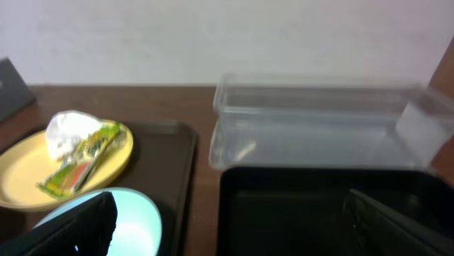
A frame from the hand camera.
Query: Nearest to the fingers out of the brown tray at (x=157, y=173) and the black tray at (x=281, y=217)?
Result: The black tray.
Query: Is the gripper going to be short of the yellow plate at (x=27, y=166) even after moving 50 cm in the direction it points? Return a boolean.
Result: False
Query: The gripper must shift which way to line up with the yellow plate, left or right?
Result: Left.
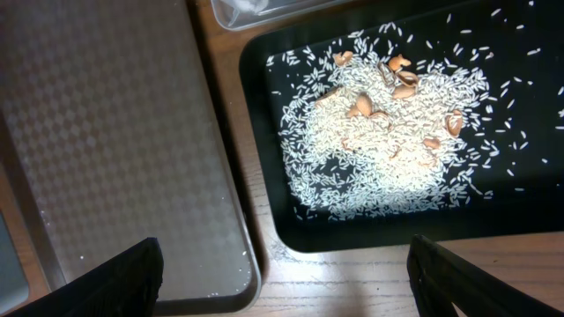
Query: Is the gripper going to be short of the black tray at (x=520, y=212) even after moving 8 cm in the direction it points? Return a boolean.
Result: True
Query: The gripper must shift which way to line up with the black tray at (x=520, y=212), left or right?
Result: Right.
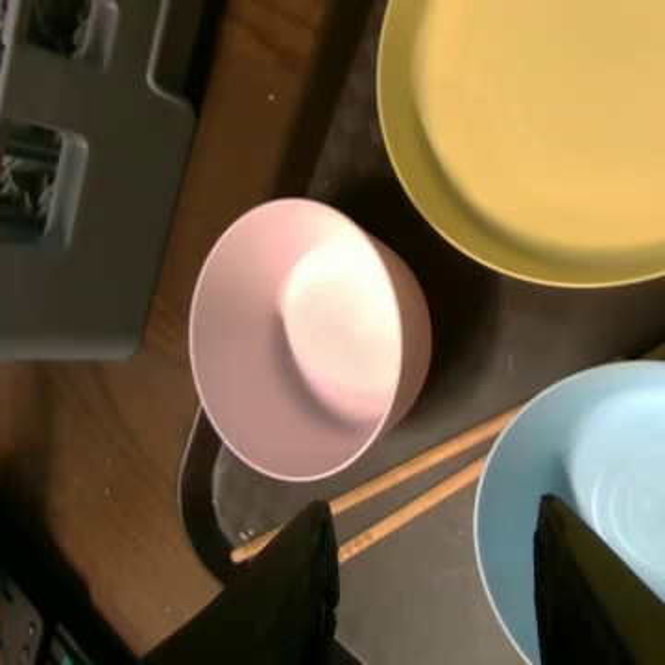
Query: Is the gripper going to be short of the yellow plate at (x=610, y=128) even after moving 10 cm in the direction it points? Return a boolean.
Result: True
Query: The gripper must shift which way to line up with the yellow plate, left or right?
Result: Right.
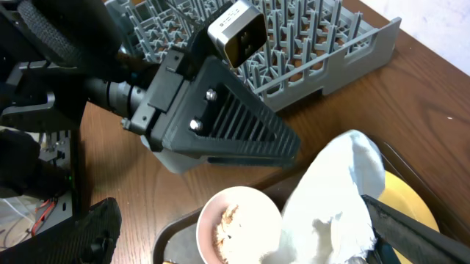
Query: Is the gripper going to be short of the white bowl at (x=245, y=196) even after moving 40 cm in the direction it points? Return a boolean.
Result: False
Query: The gripper must shift which way to line up with the brown tray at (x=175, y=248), left or right?
Result: Left.
